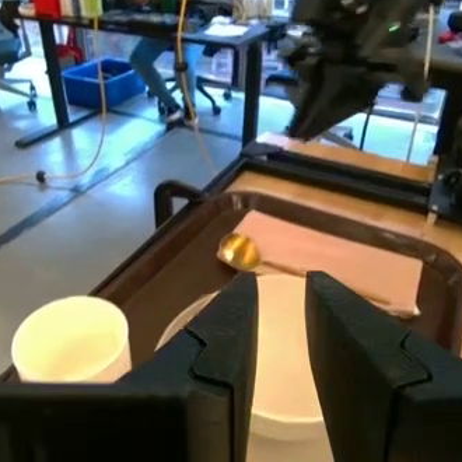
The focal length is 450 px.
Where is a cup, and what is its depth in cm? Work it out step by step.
Pixel: (72, 339)
Opposite edges: (13, 338), (129, 338)
Size in the image = 129 − 13 = 116 px
Real size ≈ 8.7 cm
Depth = focal length × real size / size in the image = 450 × 8.7 / 116 = 33.7 cm
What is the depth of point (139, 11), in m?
2.159
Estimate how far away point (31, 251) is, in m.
1.892
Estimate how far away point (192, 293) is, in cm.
52.4
